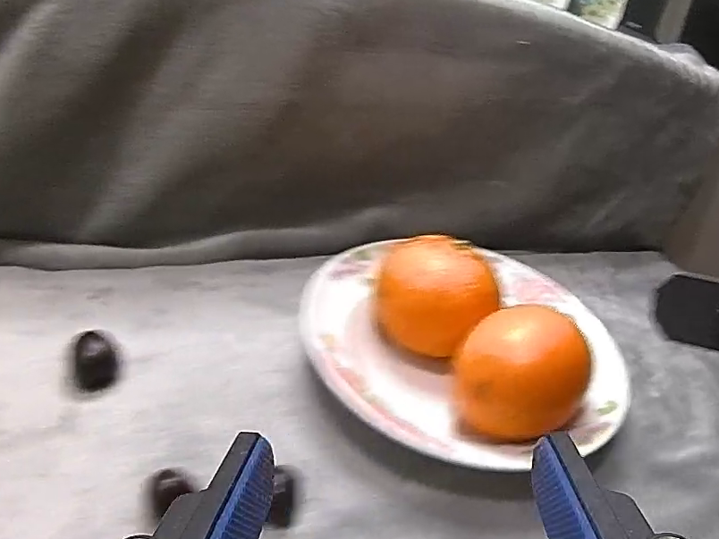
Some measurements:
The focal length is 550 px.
Edge to edge, the large orange at pixel (526,366) spans 6.5 cm.
The vector from the grey blanket at pixel (133,84) to the white floral plate at pixel (401,394) has a length of 22.7 cm.
The depth of the grey blanket at pixel (133,84) is 26.6 cm.
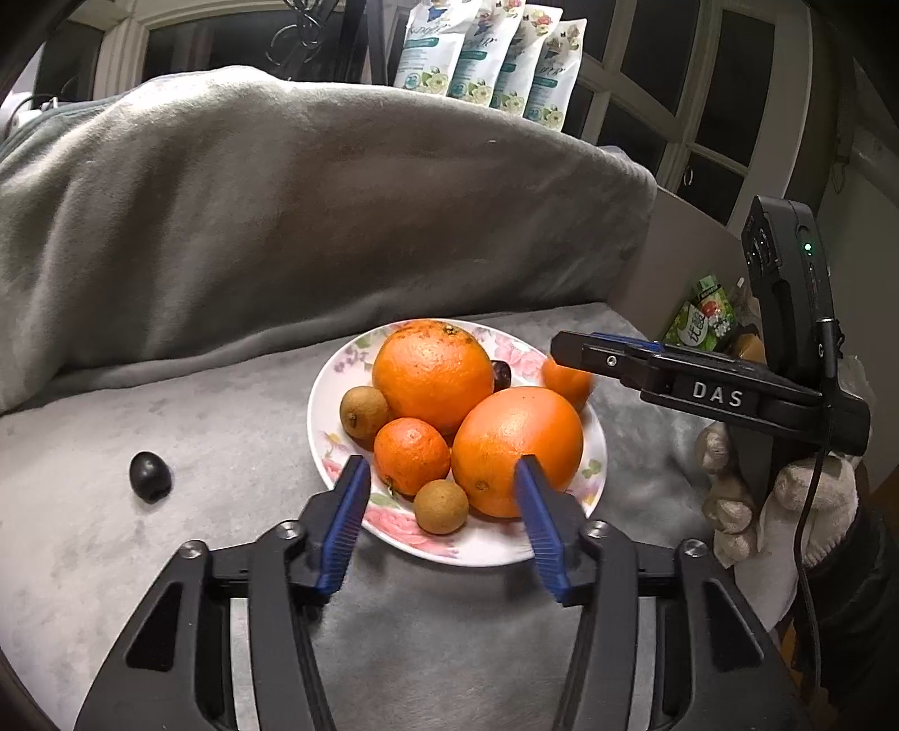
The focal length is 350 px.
Edge to edge, the small round brown fruit at pixel (441,504) spans 2.4 cm.
The vector from the flowered plate at pixel (485,541) to the blanket-covered backrest at pixel (179,219) has a length of 25.8 cm.
The depth of the blanket-covered backrest at pixel (179,219) is 15.6 cm.
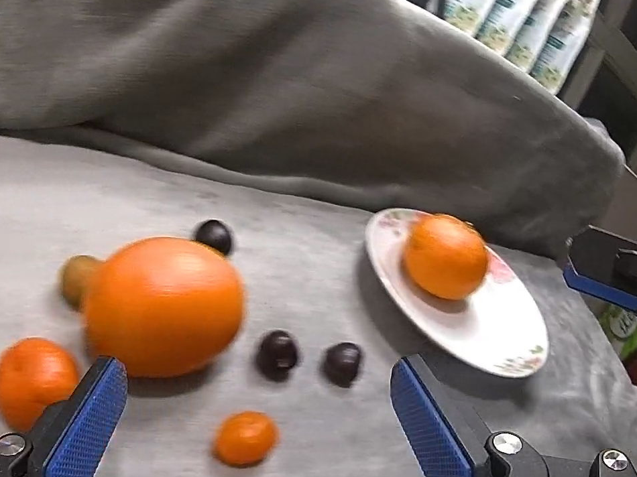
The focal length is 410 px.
The vector from the heaped grey blanket at pixel (164,21) to the large orange at pixel (164,305) has a length of 20.8 cm.
The depth of the large orange at pixel (164,305) is 16.2 cm.
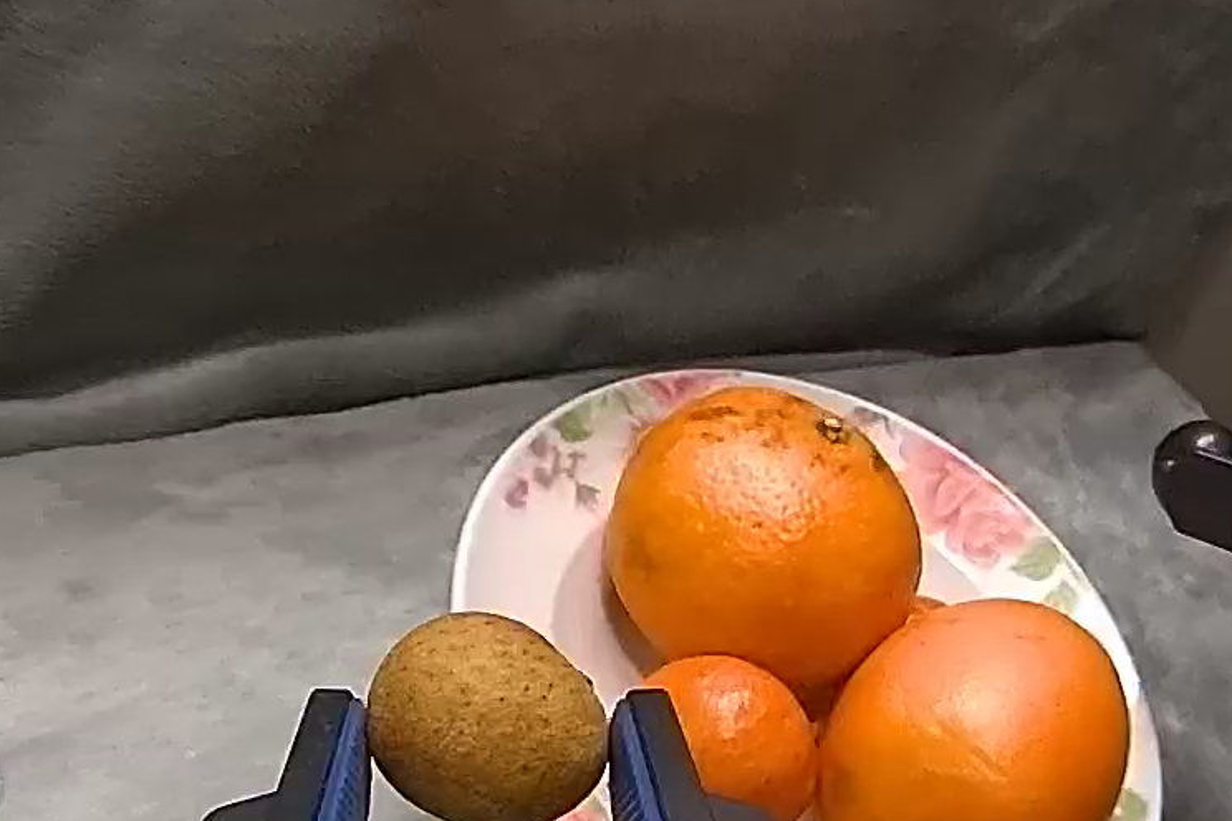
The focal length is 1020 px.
The depth of the brown kiwi-like fruit at pixel (487,729) is 11.3 cm.
